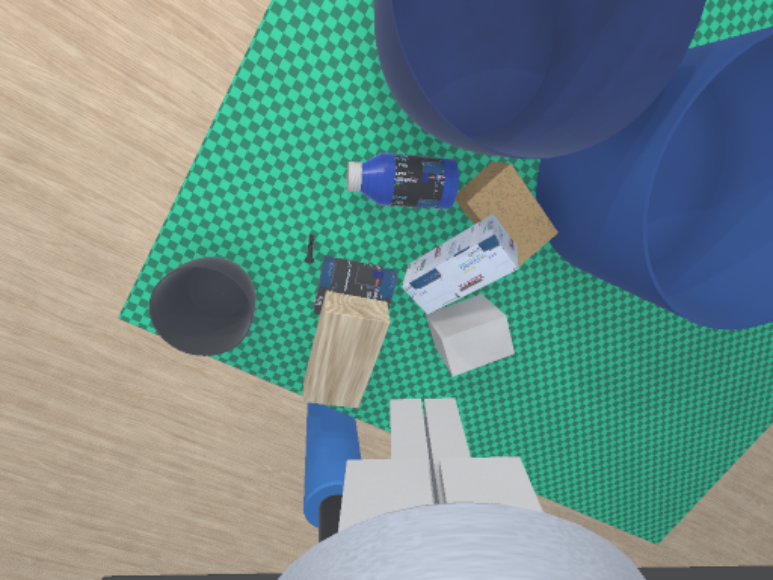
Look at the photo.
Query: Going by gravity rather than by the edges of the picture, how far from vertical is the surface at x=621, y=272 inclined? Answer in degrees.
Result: 1
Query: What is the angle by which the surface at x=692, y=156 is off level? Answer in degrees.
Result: 0
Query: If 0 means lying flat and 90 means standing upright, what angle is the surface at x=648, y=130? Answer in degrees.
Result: 90
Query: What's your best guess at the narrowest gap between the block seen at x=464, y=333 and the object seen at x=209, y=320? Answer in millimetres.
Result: 201
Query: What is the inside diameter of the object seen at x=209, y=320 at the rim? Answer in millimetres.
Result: 90
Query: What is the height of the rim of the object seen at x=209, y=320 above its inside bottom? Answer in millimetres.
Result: 73
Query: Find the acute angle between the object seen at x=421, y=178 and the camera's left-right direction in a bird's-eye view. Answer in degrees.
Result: 5
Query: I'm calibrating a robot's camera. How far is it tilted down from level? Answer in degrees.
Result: 69
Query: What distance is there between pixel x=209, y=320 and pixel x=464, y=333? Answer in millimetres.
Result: 287
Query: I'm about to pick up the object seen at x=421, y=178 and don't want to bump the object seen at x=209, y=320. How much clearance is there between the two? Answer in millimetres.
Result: 136
